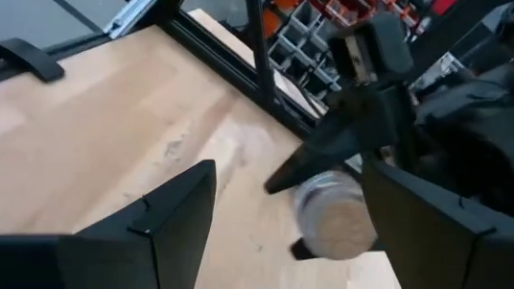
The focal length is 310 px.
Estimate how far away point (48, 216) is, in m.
0.227
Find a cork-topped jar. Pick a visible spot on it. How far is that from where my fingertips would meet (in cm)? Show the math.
Where the fingertips would meet: pixel (287, 170), depth ≈ 10.9 cm
Cork-topped jar: pixel (334, 217), depth ≈ 14.9 cm
Forward = object depth − fingertip depth = 14.9 − 10.9 = 4.0 cm
Right of the fingertips ≈ 2.6 cm
Down from the fingertips ≈ 3.0 cm
Distance = √(forward² + right² + down²) = √(4.0² + 2.6² + 3.0²) = 5.6 cm
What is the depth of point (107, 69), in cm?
37.3
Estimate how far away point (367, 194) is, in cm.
10.1
